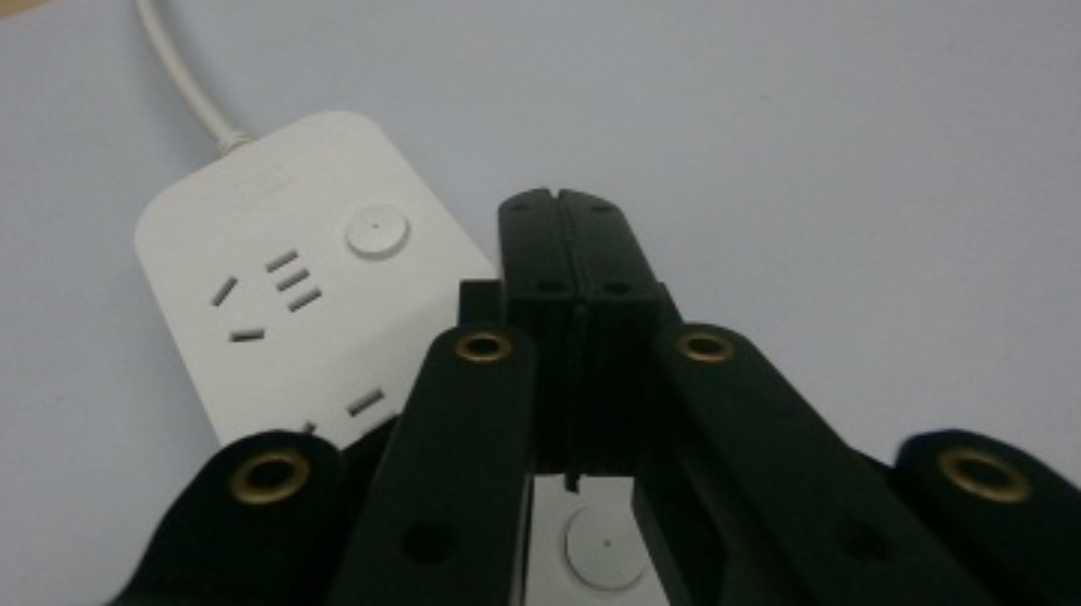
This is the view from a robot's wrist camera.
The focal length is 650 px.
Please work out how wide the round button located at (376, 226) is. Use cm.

1.4 centimetres

